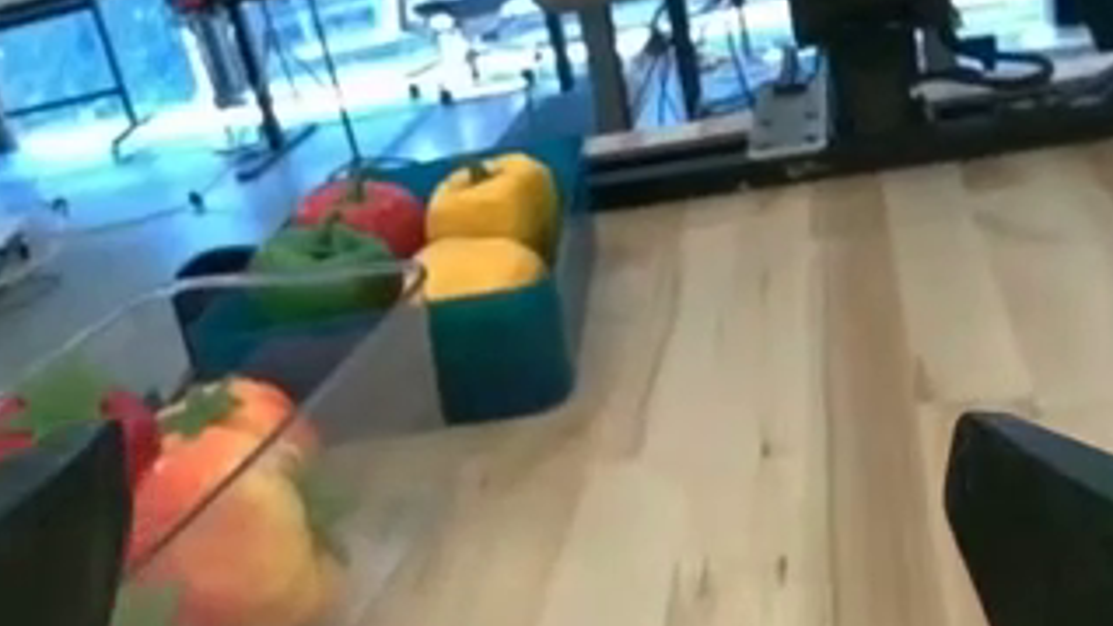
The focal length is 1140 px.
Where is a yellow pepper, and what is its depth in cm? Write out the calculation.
Location: (498, 194)
Edges: (434, 190), (558, 210)
Size in pixels = sqrt((558 - 434)^2 + (210 - 190)^2) = 126 px
Actual size: about 7.1 cm
Depth = focal length * actual size / size in pixels = 1140 * 7.1 / 126 = 64.2 cm
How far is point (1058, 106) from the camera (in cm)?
67.3
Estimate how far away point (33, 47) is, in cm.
499.3
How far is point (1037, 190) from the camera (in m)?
0.622
